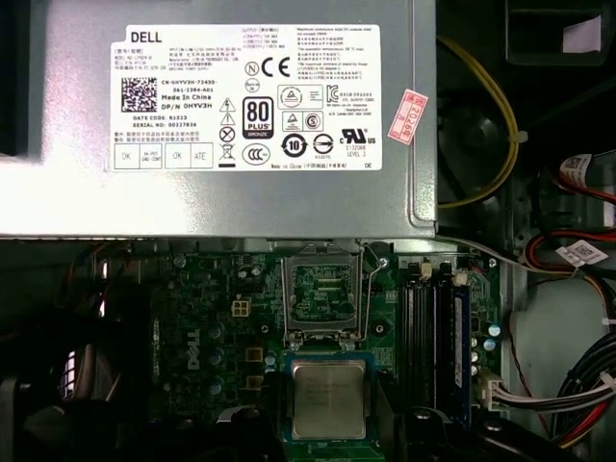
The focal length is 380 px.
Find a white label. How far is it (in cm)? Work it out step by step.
Location: (202, 120)
Opposite edges: (111, 98), (380, 97)
Size in the image = √((380 − 111)² + (98 − 97)²) = 269 px
Physical size ≈ 7.8 cm
Distance from the camera = focal length × physical size ÷ size in the image = 380 × 7.8 ÷ 269 = 11.0 cm
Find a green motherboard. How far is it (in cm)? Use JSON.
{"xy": [207, 318], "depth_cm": 25.0}
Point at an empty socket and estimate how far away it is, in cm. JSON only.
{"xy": [321, 291], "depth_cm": 25.1}
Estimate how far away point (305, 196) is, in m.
0.109
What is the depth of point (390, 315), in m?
0.252
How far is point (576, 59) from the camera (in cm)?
11.4
